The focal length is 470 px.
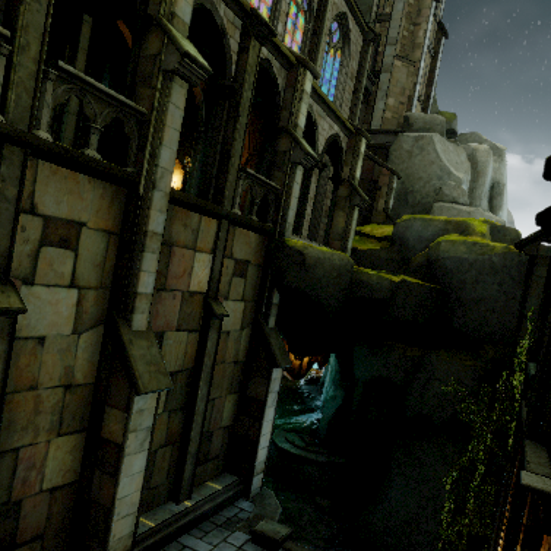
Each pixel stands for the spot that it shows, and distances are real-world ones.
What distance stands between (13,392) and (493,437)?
41.7 feet

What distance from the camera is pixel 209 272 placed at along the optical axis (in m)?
13.0

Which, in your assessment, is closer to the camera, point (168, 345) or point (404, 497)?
point (168, 345)

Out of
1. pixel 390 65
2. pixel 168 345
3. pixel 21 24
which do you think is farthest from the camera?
pixel 390 65

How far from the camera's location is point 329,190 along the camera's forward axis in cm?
2697

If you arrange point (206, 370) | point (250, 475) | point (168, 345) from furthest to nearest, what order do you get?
point (250, 475), point (206, 370), point (168, 345)

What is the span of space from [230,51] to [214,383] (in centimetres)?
925

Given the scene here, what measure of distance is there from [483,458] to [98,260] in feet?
41.6

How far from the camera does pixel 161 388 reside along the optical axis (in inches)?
389

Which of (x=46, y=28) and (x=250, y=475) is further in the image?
(x=250, y=475)

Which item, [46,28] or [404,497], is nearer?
[46,28]

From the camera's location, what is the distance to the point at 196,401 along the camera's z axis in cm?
1276

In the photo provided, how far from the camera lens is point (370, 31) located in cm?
2736

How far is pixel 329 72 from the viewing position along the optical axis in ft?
92.2

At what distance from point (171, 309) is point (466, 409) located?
10673 mm

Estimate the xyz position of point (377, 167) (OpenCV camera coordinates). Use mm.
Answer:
(6420, -6647, 29267)

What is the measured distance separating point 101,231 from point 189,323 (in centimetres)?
378

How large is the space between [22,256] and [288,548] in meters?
9.90

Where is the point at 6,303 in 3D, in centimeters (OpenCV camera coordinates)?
(-429, 47, 773)

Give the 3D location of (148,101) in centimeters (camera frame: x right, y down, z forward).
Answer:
(-261, -357, 1010)

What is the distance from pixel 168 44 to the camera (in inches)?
391

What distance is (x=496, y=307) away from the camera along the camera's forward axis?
55.1 ft

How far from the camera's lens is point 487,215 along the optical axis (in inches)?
1002
